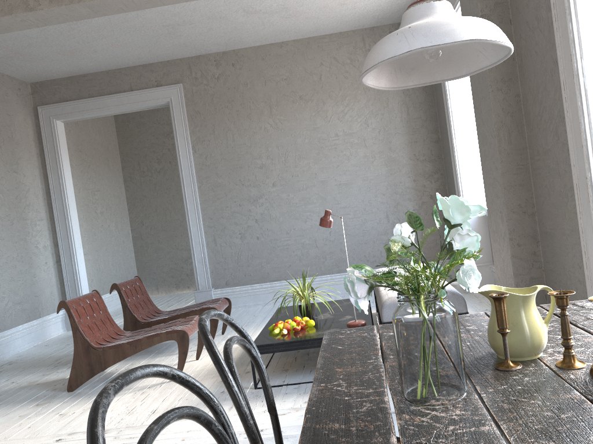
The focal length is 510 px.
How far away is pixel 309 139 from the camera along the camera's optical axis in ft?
21.3

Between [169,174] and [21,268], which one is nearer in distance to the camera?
[21,268]

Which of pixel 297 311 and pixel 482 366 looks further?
pixel 297 311

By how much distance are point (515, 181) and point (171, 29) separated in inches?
161

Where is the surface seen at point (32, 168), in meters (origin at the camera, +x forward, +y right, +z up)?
(6.54, -3.65, 0.68)

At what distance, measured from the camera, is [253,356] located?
4.86 feet

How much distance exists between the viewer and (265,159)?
655cm

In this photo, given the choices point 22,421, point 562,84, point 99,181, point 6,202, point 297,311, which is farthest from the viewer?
point 99,181

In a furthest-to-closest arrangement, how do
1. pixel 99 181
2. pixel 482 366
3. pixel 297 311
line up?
pixel 99 181 → pixel 297 311 → pixel 482 366

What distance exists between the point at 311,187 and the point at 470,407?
5.61 m

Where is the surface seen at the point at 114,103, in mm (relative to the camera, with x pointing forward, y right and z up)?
(6629, -2633, 1538)

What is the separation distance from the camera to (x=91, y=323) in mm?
4107

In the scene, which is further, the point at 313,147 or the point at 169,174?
the point at 169,174

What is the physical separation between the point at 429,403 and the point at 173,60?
6440mm

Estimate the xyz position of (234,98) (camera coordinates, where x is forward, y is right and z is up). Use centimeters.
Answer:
(655, -108, 158)

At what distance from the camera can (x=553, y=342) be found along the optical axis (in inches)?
50.8

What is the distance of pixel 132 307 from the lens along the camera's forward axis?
4839 mm

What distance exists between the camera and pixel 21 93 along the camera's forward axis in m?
6.53

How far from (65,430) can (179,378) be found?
2731 millimetres

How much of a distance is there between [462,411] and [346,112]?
5.76 m

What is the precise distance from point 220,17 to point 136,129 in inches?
167

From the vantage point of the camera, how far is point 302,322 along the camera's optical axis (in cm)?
373

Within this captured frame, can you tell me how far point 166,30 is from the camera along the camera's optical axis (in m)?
5.59
